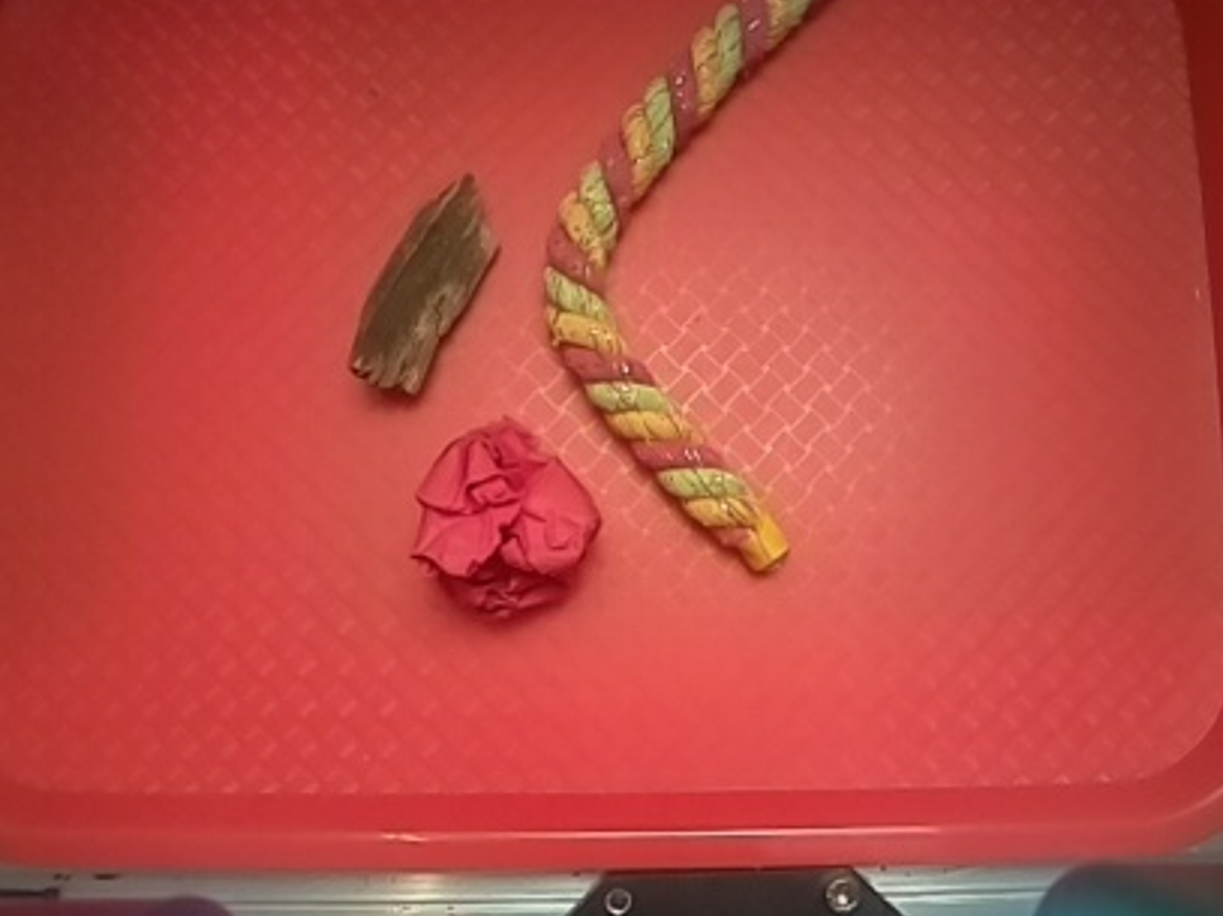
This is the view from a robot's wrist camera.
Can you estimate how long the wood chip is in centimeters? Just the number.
6.5

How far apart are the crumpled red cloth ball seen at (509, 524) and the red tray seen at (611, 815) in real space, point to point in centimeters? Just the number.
8.5

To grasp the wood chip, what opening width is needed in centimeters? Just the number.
2.6

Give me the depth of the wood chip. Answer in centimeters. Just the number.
27.9

